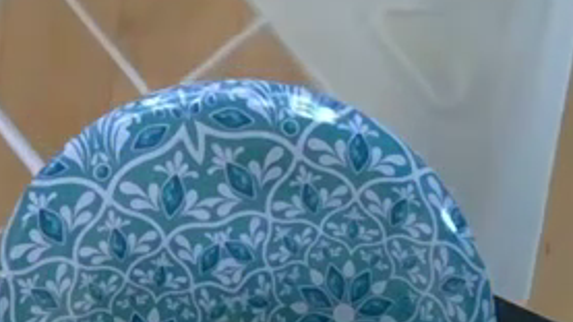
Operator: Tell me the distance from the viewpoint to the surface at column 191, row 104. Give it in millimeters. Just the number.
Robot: 78
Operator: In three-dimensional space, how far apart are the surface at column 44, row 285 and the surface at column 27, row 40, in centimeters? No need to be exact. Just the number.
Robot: 20
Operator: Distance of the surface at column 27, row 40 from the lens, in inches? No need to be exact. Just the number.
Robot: 10
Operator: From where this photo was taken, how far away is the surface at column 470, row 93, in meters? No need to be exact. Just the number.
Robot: 0.12
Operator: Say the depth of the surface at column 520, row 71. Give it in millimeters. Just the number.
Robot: 117
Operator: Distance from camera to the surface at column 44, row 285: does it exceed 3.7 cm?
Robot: yes
